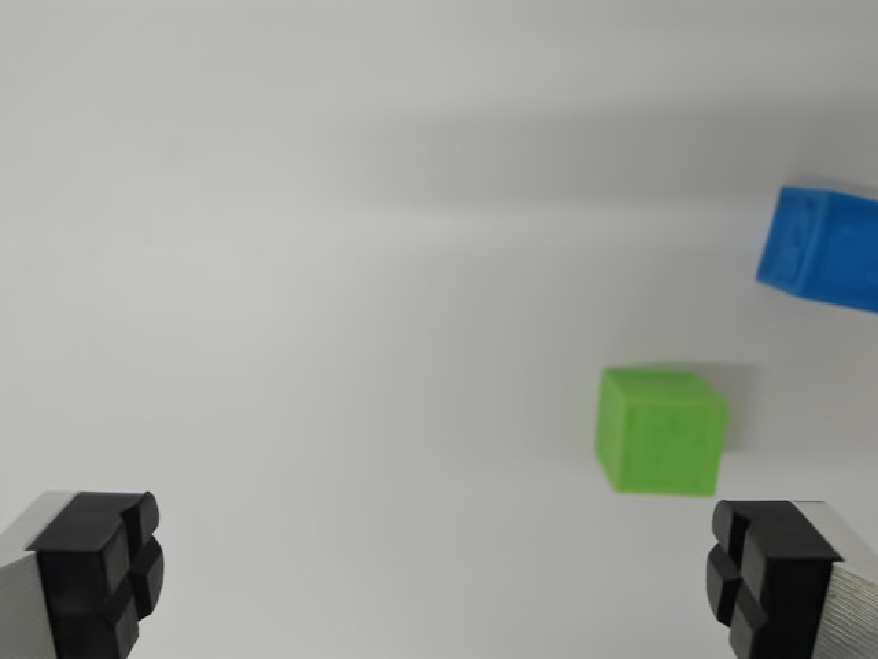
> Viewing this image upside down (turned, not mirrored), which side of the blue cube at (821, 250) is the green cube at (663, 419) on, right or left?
right
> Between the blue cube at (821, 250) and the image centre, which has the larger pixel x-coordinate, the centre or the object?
the object
